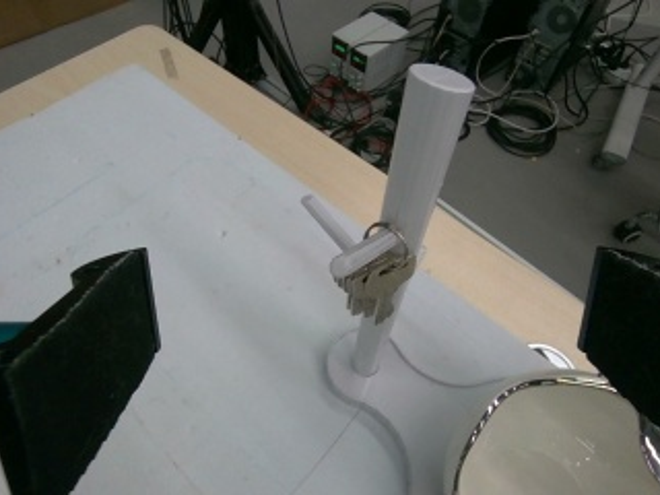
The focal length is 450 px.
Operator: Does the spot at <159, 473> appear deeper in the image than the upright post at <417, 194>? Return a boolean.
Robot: True
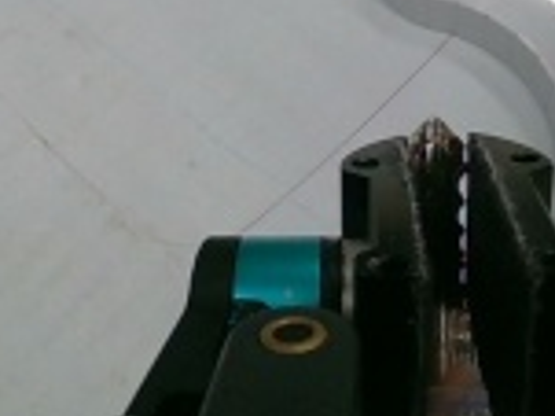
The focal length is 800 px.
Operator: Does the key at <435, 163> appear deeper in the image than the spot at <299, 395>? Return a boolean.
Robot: True
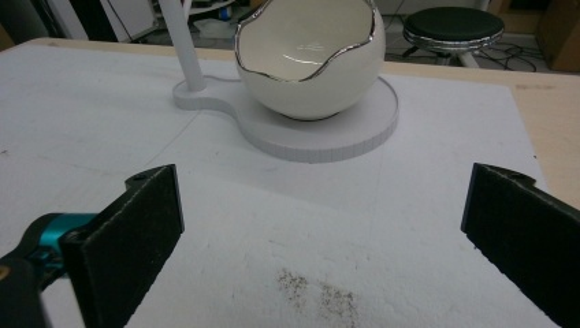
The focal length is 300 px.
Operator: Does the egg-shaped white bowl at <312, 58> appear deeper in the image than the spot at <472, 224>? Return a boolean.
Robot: True
